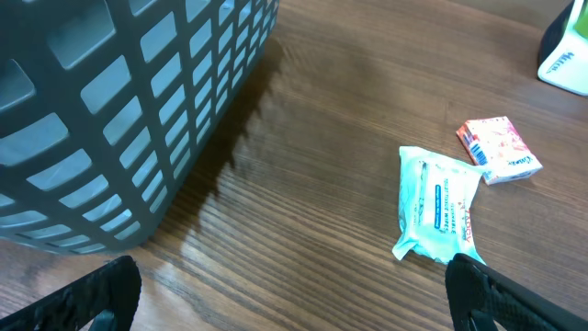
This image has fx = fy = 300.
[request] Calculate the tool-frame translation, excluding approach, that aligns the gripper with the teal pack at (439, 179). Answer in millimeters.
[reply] In the gripper's frame, pointing the fingers straight at the teal pack at (439, 179) calls for a shift of 136 mm right and 62 mm down.
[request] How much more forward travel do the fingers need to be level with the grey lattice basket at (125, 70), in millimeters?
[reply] Still 61 mm.
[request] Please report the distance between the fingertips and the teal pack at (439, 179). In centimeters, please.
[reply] Distance is 22.9 cm.
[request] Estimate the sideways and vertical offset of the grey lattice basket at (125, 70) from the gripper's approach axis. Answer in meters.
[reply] Move the gripper 0.072 m left and 0.053 m up.
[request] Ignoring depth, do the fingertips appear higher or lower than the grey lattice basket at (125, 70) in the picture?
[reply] The fingertips are lower in the picture.
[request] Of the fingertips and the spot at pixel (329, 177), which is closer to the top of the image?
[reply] The spot at pixel (329, 177) is nearer the top of the image than the fingertips.
